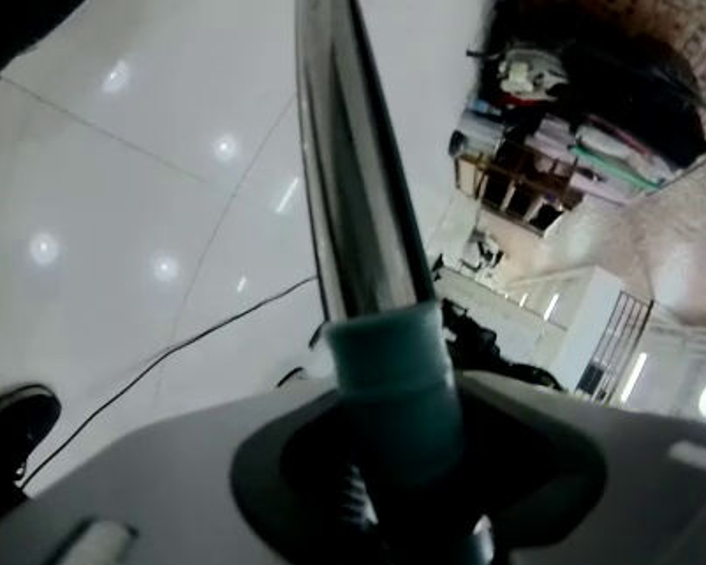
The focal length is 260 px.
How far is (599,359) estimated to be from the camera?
3338 mm

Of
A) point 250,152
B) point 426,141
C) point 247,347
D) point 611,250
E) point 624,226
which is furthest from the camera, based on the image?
point 611,250

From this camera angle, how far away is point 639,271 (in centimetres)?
238.8

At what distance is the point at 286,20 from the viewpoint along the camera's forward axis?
329 millimetres

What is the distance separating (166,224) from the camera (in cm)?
39.8

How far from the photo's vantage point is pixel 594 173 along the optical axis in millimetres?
1199

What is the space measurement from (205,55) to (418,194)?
1.179 meters

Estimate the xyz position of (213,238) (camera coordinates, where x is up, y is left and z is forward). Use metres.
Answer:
(0.079, 0.268, 0.495)

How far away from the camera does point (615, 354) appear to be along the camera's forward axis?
3.223m

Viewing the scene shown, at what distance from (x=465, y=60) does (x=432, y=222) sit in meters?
1.151

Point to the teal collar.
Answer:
(395,370)

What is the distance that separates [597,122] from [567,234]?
116.50 inches

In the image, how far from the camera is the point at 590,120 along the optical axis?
794 millimetres

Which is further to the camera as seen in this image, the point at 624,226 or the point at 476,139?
the point at 624,226

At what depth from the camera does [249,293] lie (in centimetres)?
66.3

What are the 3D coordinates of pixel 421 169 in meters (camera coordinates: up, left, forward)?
(0.548, -0.321, 1.182)

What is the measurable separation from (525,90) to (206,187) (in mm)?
1418

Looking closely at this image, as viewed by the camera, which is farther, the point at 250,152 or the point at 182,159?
the point at 250,152
